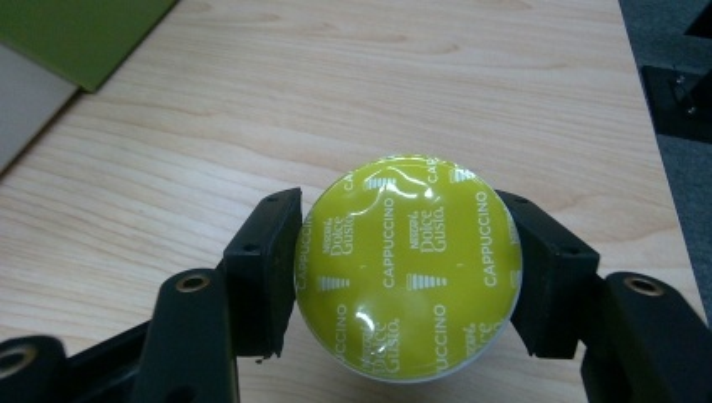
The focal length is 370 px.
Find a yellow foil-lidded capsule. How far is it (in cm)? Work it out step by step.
Position in the image: (408, 262)
Opposite edges: (296, 268), (521, 268)
Size in pixels = 521 - 296 = 225 px
Real size ≈ 4.9 cm
Depth = focal length × real size / size in pixels = 370 × 4.9 / 225 = 8.1 cm
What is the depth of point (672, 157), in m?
1.044
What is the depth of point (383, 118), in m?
0.191
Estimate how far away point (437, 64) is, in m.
0.217
